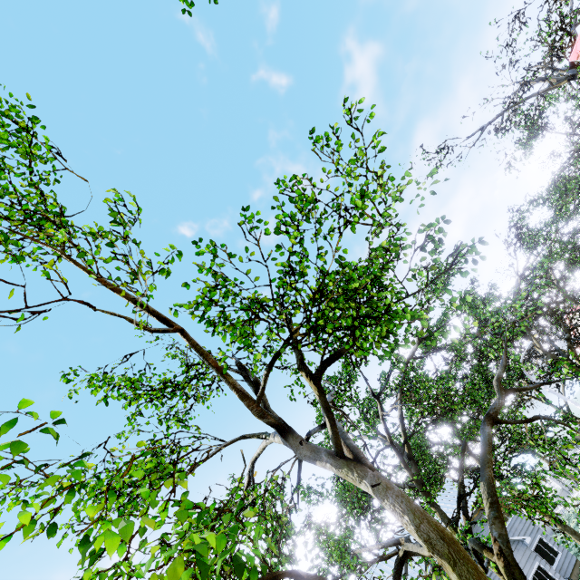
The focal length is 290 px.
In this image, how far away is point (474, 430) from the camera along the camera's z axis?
14352 millimetres

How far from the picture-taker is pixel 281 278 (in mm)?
5582

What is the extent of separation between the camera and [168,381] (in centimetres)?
734

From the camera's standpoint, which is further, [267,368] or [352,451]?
[267,368]

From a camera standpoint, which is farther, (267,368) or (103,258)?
(267,368)

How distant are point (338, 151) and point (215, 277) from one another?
11.6ft

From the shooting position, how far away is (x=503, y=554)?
4078 mm

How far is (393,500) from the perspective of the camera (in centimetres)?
451

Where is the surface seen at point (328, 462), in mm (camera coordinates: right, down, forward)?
(717, 3214, 5398)

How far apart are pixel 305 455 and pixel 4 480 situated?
15.9 feet

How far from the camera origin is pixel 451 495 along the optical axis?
2584 cm

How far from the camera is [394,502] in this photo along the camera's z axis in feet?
14.7

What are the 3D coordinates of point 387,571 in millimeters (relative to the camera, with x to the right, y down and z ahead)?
(7522, 21726, 22391)

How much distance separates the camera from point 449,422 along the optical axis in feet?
46.3

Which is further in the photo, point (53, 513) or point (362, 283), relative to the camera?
point (362, 283)

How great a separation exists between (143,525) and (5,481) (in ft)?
4.68

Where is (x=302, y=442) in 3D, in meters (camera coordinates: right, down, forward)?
(0.25, 3.18, 6.03)

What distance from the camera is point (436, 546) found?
398 centimetres

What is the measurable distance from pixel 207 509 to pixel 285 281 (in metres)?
3.92

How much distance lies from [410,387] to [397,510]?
1377 centimetres

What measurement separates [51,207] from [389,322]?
6186mm

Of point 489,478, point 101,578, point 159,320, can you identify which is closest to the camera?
point 101,578

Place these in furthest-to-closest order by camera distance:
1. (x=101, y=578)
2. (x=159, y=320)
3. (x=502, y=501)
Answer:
(x=502, y=501) → (x=159, y=320) → (x=101, y=578)
